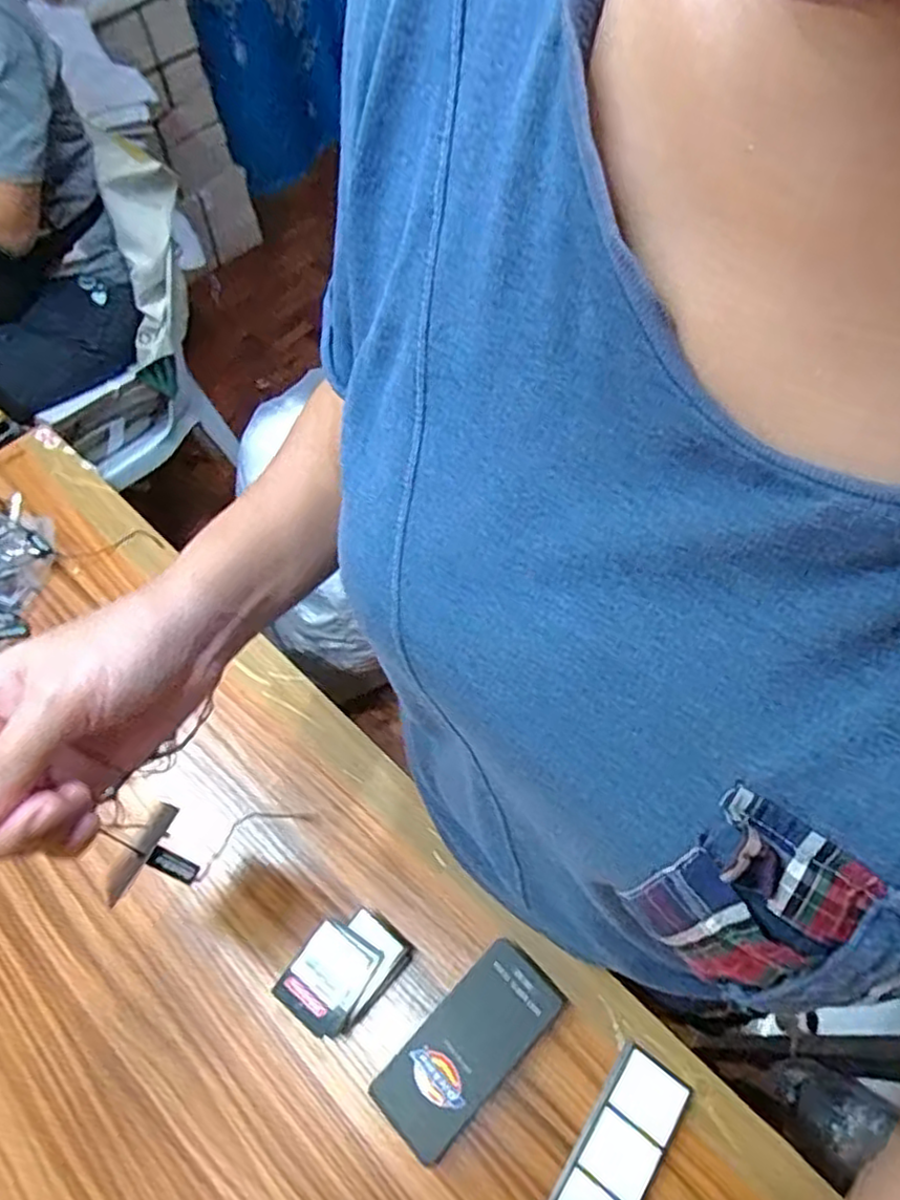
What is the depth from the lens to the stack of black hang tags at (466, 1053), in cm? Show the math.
Opposite edges: (537, 965), (396, 1131)
Real size parallel to the image plane ~ 12.6 cm
Size in the image = sqrt((537 - 396)**2 + (1131 - 965)**2) = 218 px
Focal length ~ 700 px
Depth = focal length * real size / size in the image = 700 * 12.6 / 218 = 40.5 cm
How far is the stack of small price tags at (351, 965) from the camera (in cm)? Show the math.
Opposite edges: (384, 920), (299, 1021)
Real size parallel to the image plane ~ 8.1 cm
Size in the image = sqrt((384 - 299)**2 + (1021 - 920)**2) = 132 px
Depth = focal length * real size / size in the image = 700 * 8.1 / 132 = 43.0 cm
